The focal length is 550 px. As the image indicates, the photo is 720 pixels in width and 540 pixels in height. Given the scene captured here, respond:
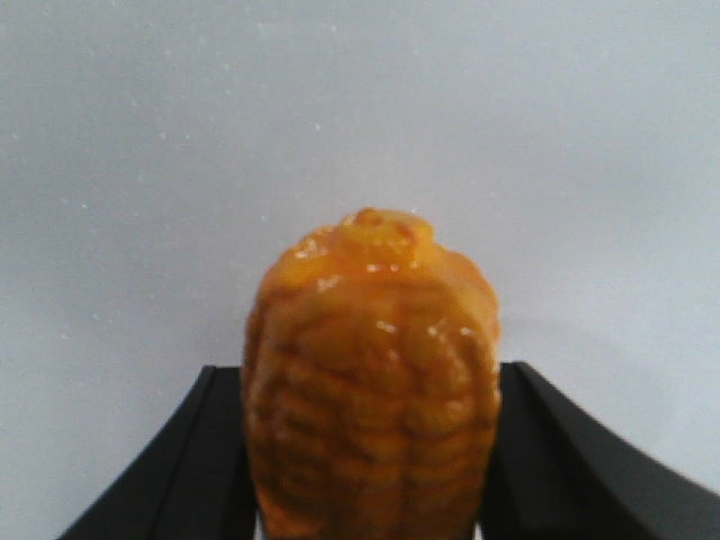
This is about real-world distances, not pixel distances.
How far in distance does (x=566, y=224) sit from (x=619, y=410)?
5.1 cm

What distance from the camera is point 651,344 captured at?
5.12 inches

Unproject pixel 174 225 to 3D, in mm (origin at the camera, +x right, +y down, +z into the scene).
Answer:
(-39, -7, 118)

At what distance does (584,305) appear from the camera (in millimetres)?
126

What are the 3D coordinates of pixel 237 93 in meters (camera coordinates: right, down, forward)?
(-0.023, -0.032, 0.109)

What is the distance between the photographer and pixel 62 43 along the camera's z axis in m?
0.10

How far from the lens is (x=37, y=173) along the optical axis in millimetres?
114

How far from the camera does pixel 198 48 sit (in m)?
0.11

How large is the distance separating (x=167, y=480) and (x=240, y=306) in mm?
51

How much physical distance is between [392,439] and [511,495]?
0.02 metres

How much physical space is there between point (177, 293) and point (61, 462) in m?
0.06

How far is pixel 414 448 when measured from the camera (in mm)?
80

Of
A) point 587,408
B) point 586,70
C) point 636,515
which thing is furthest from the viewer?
point 587,408

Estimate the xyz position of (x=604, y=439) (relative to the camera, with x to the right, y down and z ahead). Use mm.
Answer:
(37, 27, 84)

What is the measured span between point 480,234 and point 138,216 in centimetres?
7.3

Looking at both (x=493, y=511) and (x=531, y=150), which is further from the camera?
(x=531, y=150)

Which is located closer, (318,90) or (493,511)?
(493,511)

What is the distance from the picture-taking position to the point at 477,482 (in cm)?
8.7

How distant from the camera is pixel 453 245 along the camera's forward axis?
0.12 m

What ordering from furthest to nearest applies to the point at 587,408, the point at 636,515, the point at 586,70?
1. the point at 587,408
2. the point at 586,70
3. the point at 636,515

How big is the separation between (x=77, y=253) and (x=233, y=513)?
0.227ft

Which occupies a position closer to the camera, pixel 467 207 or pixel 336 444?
pixel 336 444

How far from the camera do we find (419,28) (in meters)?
0.10
